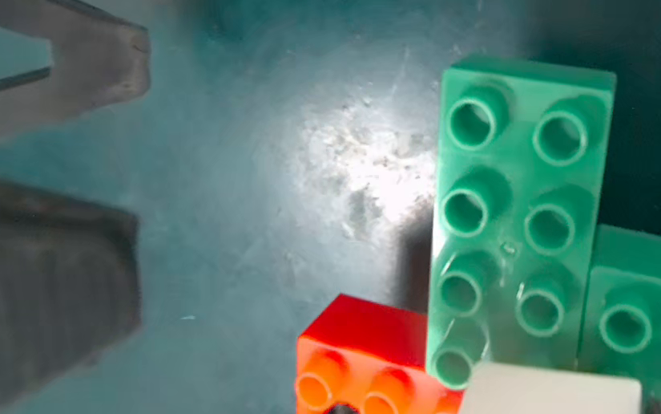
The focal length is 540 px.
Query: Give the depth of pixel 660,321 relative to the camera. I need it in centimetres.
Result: Approximately 9.6 cm
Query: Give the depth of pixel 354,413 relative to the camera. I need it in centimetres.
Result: Approximately 10.5 cm
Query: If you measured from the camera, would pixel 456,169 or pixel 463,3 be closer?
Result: Pixel 456,169
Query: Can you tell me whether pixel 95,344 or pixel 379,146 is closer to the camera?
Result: Pixel 95,344
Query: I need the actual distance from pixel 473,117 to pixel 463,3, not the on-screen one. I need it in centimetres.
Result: Approximately 4.4 cm
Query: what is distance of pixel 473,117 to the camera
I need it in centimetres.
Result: Approximately 10.2 cm
